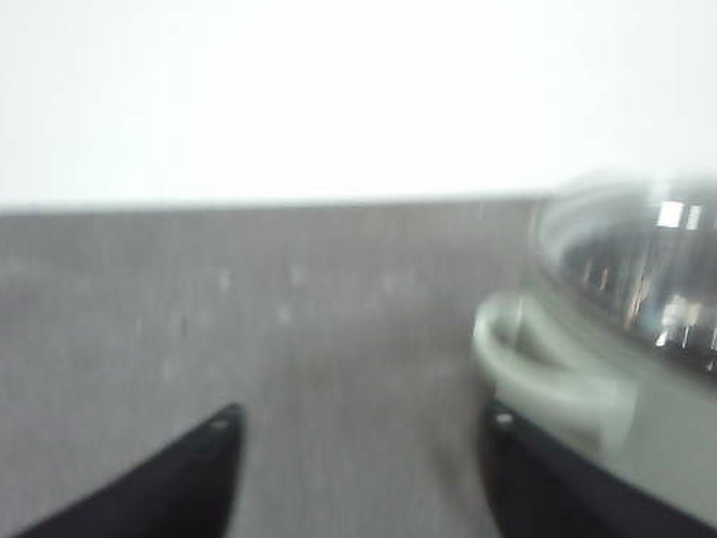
pixel of the pot - 700,433
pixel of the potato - potato not visible
depth at point 448,239 - 68.8 cm
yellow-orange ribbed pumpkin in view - false
